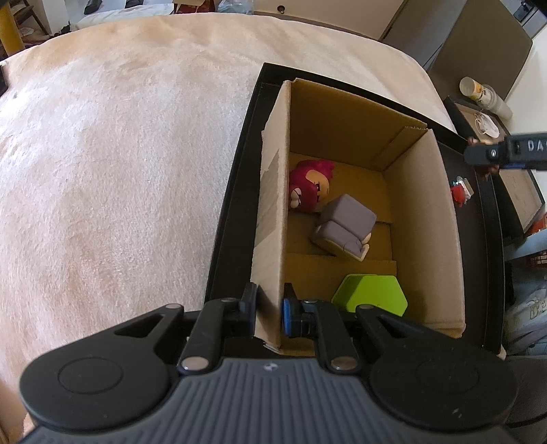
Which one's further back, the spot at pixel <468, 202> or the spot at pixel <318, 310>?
the spot at pixel <468, 202>
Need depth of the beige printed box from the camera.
beige printed box not found
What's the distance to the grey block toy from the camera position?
20.3cm
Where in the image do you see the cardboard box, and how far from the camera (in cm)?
<342, 119>, 20.7cm
